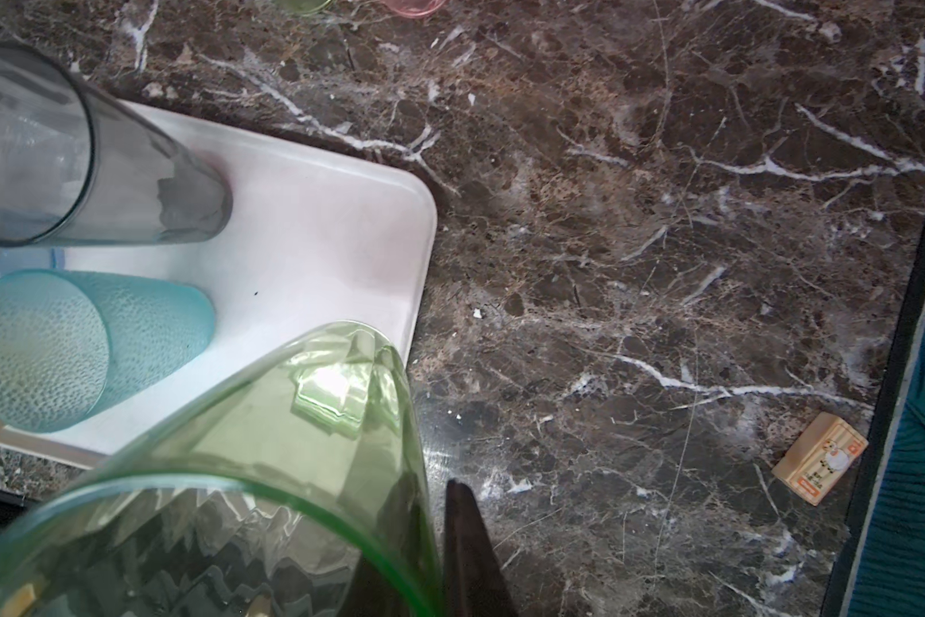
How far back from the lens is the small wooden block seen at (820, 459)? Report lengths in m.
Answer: 0.290
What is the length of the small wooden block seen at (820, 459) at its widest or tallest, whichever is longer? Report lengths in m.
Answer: 0.062
